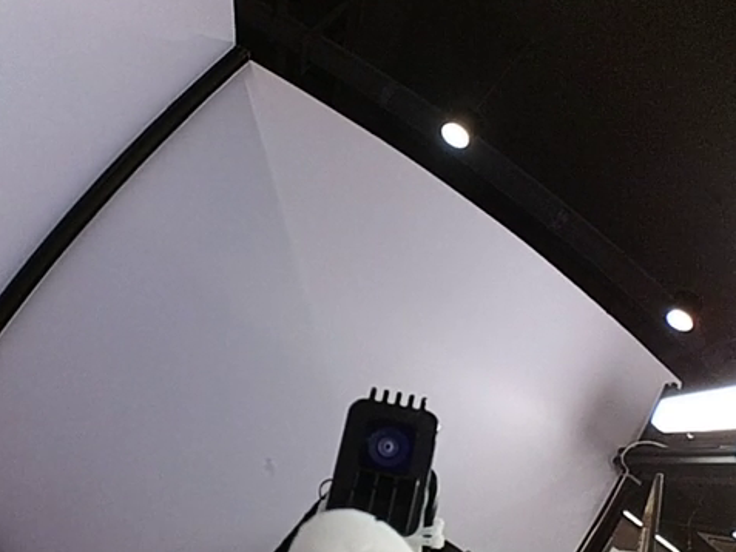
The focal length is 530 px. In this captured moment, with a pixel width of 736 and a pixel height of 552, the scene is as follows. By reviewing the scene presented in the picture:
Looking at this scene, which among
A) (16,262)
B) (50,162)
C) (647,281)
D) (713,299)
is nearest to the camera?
(50,162)

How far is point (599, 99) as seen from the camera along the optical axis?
2243mm

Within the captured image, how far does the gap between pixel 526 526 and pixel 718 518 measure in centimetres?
434.7

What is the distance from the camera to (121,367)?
75.2cm

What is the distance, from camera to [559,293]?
880mm

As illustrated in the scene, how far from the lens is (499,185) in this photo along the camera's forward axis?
9.637 feet

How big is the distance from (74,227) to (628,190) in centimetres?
252.6

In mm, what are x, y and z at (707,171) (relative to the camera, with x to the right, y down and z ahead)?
(1554, -491, 2061)

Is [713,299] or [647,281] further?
[647,281]

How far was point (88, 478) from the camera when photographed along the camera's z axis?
2.267ft

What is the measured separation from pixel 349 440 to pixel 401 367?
0.620m

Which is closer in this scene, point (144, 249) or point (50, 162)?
point (50, 162)

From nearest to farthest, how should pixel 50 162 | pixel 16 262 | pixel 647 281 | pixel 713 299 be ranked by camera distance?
1. pixel 50 162
2. pixel 16 262
3. pixel 713 299
4. pixel 647 281

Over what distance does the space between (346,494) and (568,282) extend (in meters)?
0.791

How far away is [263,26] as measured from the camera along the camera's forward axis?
9.927 ft

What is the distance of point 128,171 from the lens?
0.842 metres

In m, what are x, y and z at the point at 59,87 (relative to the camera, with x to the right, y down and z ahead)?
(-0.411, -0.261, 0.600)

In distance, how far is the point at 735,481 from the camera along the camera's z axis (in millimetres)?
559

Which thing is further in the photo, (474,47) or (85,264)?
(474,47)

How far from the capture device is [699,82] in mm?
1797

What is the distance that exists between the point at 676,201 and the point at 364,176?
2.094 m

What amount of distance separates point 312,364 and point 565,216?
8.034 feet

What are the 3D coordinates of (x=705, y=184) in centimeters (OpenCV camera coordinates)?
(157.9, -44.4, 211.4)
